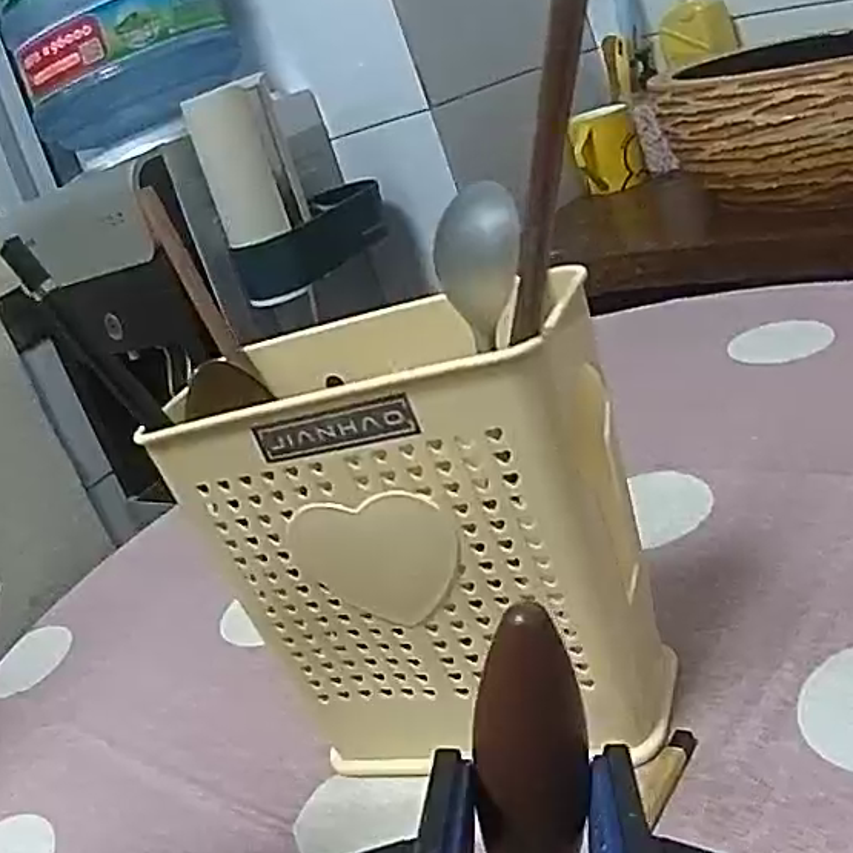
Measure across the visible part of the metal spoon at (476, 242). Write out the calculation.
Physical size ≈ 4.2 cm
Endpoints: (469, 325), (482, 181)
Apparent size = √((482 - 469)² + (325 - 181)²) = 145 px
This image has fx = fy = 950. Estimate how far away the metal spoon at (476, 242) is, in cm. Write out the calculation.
Distance = focal length × physical size / apparent size = 950 × 4.2 / 145 = 27.5 cm
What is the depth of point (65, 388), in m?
1.119
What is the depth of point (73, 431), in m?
1.133
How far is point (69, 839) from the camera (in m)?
0.365
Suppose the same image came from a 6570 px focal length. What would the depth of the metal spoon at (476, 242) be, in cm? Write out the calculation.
Distance = focal length × physical size / apparent size = 6570 × 4.2 / 145 = 190.3 cm
